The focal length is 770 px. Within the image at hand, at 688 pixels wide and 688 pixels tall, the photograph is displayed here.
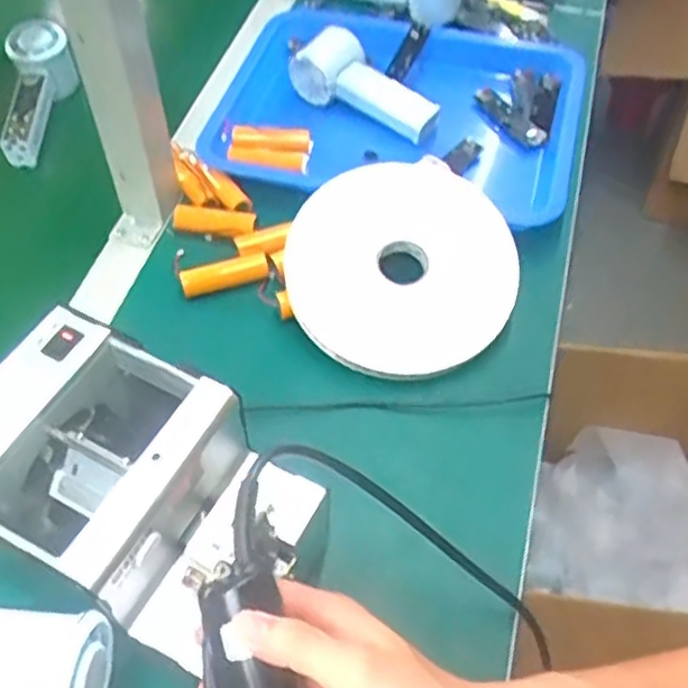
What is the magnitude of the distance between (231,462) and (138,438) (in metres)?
0.068

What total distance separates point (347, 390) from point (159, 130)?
267mm

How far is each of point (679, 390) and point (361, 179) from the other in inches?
28.38

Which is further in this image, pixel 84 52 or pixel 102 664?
pixel 84 52

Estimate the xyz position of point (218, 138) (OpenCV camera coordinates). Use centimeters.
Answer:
(-11.5, -18.7, 69.9)

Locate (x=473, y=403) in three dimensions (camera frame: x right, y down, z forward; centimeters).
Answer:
(9.6, 4.4, 56.8)

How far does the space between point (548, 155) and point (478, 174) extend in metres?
0.067

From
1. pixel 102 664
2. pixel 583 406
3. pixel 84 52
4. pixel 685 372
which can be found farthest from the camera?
pixel 583 406

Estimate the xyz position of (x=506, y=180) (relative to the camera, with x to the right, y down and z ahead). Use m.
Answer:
(0.153, -0.154, 0.723)

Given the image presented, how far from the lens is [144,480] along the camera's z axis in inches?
14.76

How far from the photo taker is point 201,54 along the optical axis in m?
1.284

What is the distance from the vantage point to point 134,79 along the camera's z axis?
0.576 m

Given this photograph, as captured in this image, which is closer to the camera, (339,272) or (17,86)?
(339,272)

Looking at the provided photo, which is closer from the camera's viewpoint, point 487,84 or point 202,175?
point 202,175

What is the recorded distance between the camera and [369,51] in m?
0.782

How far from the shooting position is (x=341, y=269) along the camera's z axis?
1.961ft

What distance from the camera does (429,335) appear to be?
58.9 centimetres

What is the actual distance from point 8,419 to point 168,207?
0.317 metres

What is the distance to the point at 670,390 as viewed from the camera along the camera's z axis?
1.132 metres

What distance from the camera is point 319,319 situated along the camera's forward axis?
588mm

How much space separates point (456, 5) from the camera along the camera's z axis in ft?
2.739

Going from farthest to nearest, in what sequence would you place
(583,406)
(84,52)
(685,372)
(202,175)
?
(583,406)
(685,372)
(202,175)
(84,52)

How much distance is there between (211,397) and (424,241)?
27.0cm
